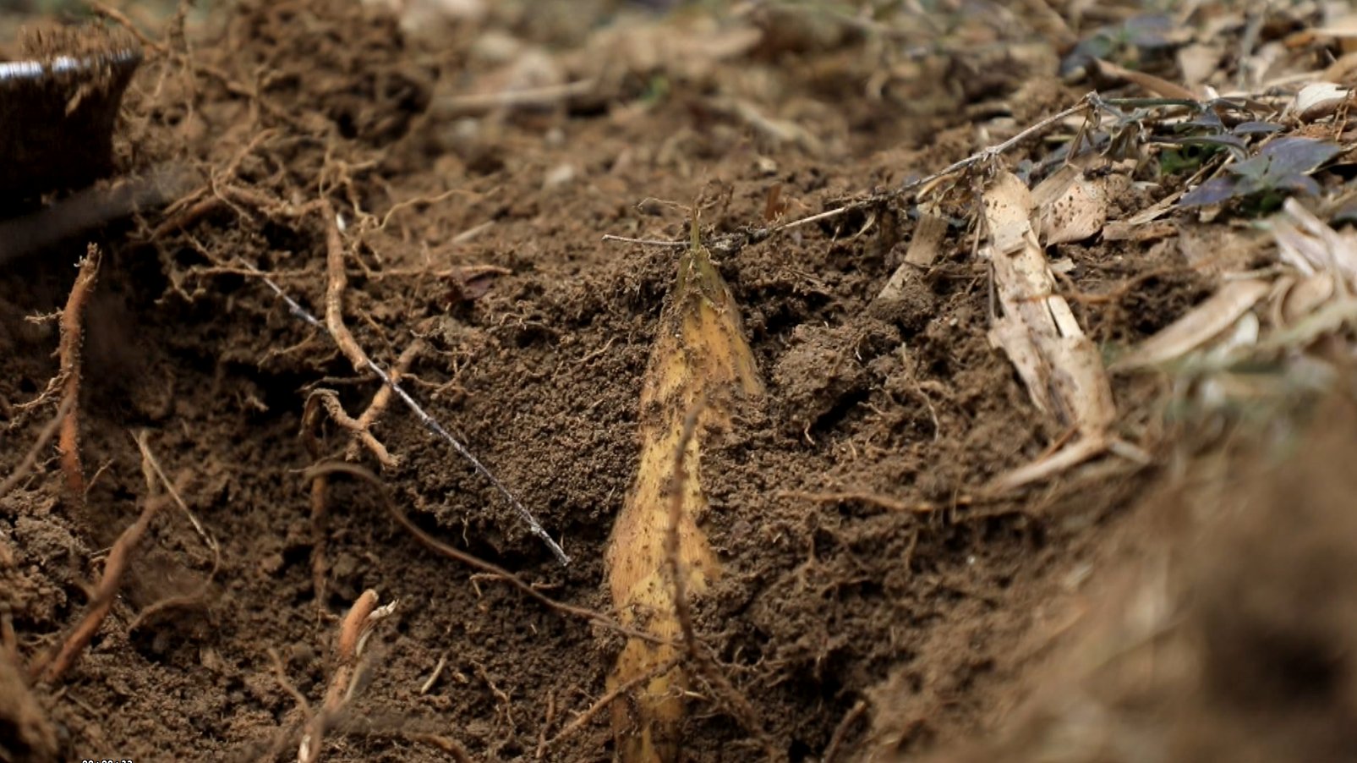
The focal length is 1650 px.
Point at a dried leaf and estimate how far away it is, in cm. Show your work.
Location: (1044, 327)
Opposite edges: (995, 178), (1085, 458)
Size in the image = sqrt((1085 - 995)^2 + (458 - 178)^2) = 294 px
Actual size: about 8.1 cm
Depth = focal length * actual size / size in the image = 1650 * 8.1 / 294 = 45.5 cm
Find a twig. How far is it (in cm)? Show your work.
Location: (881, 199)
Opposite edges: (604, 239), (1092, 105)
Size in the image = sqrt((1092 - 604)^2 + (239 - 105)^2) = 506 px
Actual size: about 15.6 cm
Depth = focal length * actual size / size in the image = 1650 * 15.6 / 506 = 50.9 cm
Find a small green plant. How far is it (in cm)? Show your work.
Location: (1267, 174)
Opposite edges: (1179, 205), (1341, 148)
Size in the image = sqrt((1341 - 1179)^2 + (205 - 148)^2) = 172 px
Actual size: about 4.8 cm
Depth = focal length * actual size / size in the image = 1650 * 4.8 / 172 = 46.0 cm
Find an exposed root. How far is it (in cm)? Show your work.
Location: (470, 557)
Opposite edges: (312, 467), (665, 641)
Size in the image = sqrt((665 - 312)^2 + (641 - 467)^2) = 394 px
Actual size: about 11.2 cm
Depth = focal length * actual size / size in the image = 1650 * 11.2 / 394 = 46.9 cm
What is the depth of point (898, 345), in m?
0.489
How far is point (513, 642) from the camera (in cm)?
50.4
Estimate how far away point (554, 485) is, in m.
0.503
